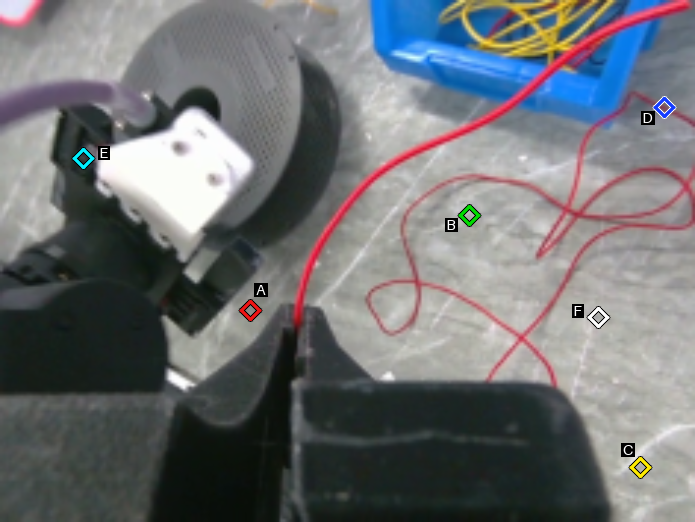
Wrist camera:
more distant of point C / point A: Point A
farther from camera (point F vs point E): Point F
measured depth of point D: 29.6 centimetres
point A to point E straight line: 20.3 centimetres
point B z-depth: 33.9 centimetres
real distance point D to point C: 21.7 centimetres
